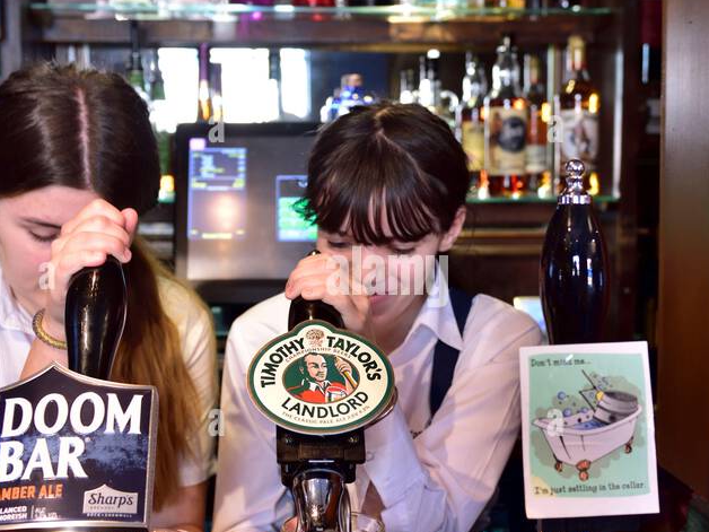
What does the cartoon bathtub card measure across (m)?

Roughly 0.09 m.

